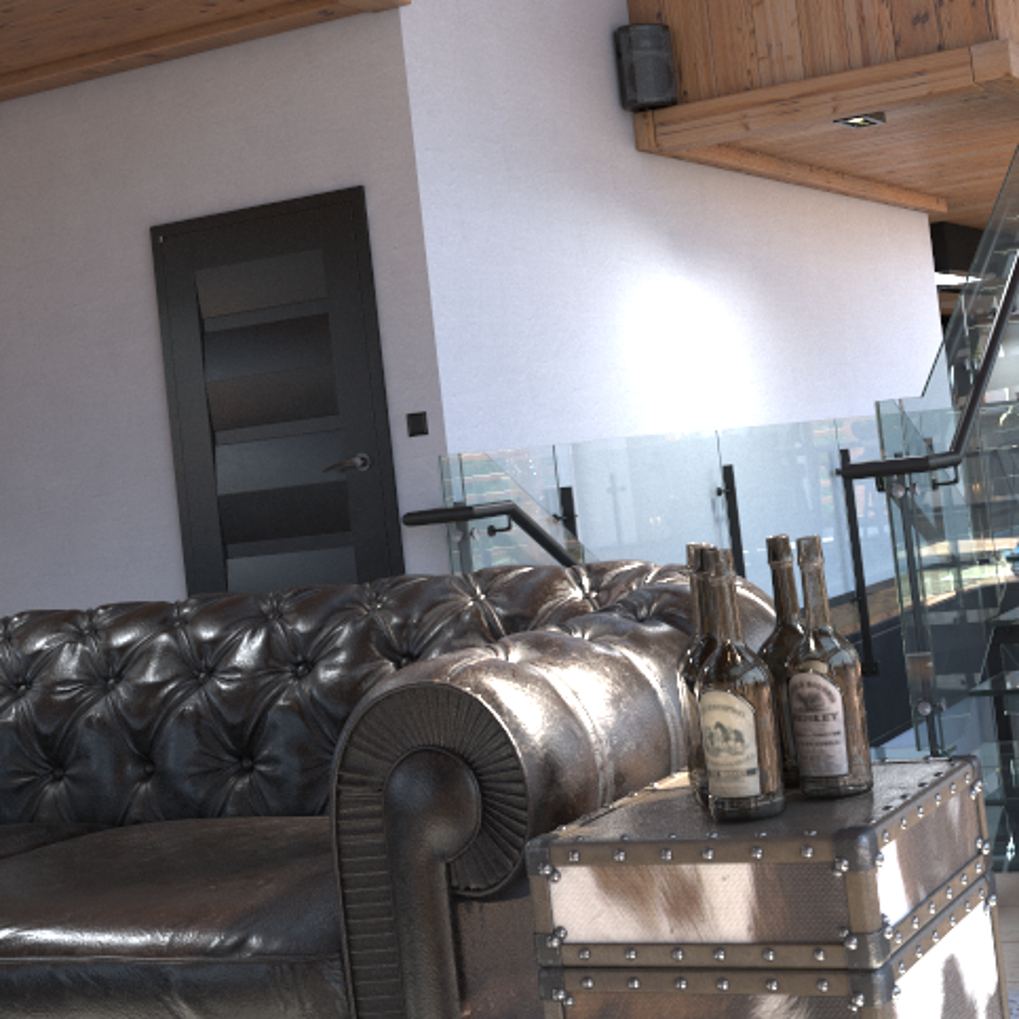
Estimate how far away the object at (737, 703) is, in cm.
202.0
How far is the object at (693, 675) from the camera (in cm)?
211.7
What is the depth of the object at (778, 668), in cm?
217.0
